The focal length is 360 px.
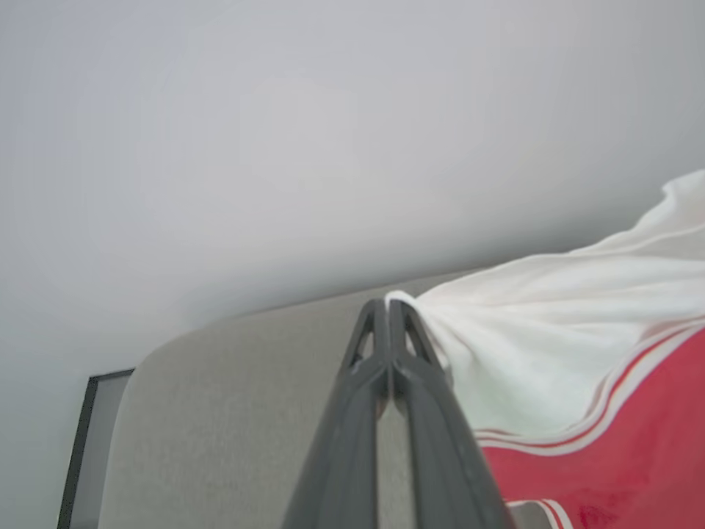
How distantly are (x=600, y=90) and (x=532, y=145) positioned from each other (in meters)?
0.09

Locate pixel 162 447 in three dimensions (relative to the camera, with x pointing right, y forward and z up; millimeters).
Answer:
(-203, 409, -195)

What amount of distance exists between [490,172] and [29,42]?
1.540 ft

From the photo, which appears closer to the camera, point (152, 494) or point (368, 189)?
point (152, 494)

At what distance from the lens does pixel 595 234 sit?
0.56 metres

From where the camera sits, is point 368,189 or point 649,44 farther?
point 368,189

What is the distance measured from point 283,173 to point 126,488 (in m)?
0.38

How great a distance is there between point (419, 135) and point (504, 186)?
15.4cm

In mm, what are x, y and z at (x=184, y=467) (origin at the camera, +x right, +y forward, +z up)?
(-172, 390, -208)

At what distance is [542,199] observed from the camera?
49.5 centimetres

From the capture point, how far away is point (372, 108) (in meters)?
0.38

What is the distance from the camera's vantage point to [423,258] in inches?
24.05

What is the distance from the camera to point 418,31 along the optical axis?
31.1cm

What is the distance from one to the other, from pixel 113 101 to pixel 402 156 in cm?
29.7

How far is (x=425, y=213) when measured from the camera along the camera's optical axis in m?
0.52

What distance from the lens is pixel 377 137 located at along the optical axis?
412 mm

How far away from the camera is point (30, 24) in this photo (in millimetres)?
279

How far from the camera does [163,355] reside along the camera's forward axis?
0.47 meters

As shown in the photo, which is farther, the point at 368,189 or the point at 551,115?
the point at 368,189

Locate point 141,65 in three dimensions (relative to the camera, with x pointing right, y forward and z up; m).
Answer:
(-0.191, 0.334, 0.181)

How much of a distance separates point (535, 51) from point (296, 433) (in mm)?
448
